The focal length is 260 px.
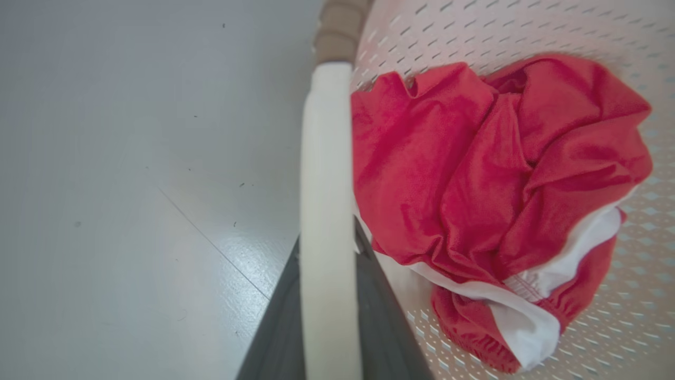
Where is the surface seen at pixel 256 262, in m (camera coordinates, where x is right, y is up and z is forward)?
(-0.062, -0.063, 0.203)

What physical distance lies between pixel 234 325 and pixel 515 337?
19.3cm

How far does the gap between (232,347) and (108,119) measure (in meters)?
0.20

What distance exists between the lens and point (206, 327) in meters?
0.20

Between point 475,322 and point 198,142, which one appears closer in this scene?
point 475,322

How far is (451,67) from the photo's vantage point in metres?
0.17

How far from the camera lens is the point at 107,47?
175mm

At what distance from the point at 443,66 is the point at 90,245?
0.28 metres

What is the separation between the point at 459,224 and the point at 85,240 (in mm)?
269

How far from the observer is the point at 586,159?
0.15 metres

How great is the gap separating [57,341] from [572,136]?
15.29 inches

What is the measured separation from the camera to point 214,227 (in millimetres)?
198

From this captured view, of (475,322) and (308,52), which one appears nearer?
(475,322)

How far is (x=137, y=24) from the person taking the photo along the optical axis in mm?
177

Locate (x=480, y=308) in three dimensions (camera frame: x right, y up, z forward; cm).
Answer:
(8.6, -7.4, 14.8)

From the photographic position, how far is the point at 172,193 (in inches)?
7.54

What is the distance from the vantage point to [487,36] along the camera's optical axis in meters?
0.15

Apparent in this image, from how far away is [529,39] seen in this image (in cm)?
15.4

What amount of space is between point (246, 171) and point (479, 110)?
0.17 meters

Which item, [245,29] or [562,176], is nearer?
[562,176]

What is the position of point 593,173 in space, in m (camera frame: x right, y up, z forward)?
(0.153, 0.005, 0.145)
